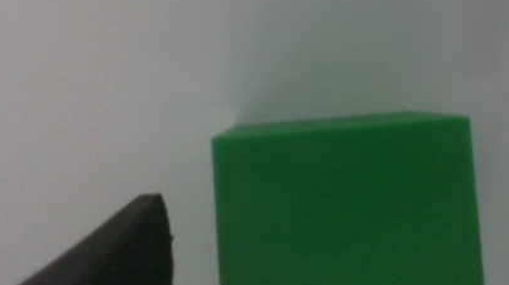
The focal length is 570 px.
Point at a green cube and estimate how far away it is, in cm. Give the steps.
Pixel: (346, 196)
Endpoints: (218, 225), (476, 211)
Apparent size = sqrt((476 - 218)^2 + (225 - 211)^2) = 258 px
Actual size: about 5.5 cm
Depth = focal length * actual size / apparent size = 570 * 5.5 / 258 = 12.2 cm
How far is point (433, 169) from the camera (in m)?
0.12
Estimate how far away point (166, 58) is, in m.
0.16
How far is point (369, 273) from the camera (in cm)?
11.5
